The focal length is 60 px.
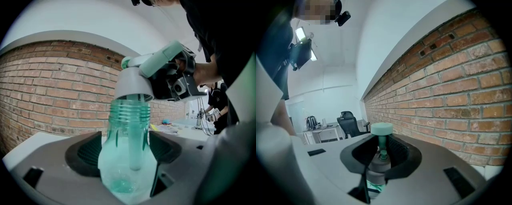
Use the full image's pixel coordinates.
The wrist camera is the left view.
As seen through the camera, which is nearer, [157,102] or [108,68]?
[108,68]

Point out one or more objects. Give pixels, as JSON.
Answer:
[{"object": "clear teal spray bottle", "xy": [127, 164]}]

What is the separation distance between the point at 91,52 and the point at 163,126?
1.00m

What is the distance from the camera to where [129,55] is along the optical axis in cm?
45.7

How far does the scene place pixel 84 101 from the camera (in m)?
0.35

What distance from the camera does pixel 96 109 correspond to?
1.258 feet

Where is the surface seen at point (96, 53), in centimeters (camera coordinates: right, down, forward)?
(-24.6, -39.8, 37.7)

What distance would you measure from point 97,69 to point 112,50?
0.25 metres

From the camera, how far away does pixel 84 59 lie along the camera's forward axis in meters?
0.33

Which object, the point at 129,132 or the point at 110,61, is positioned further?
the point at 110,61

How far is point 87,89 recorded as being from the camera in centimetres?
35.4

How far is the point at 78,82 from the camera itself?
1.060 ft

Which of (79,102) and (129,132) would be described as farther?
(79,102)

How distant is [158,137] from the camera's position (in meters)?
0.07

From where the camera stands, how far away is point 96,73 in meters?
0.39

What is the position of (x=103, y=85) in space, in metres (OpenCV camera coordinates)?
(-0.175, -0.125, 0.413)

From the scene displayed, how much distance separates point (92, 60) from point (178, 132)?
992 millimetres

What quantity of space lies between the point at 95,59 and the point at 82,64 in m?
0.11
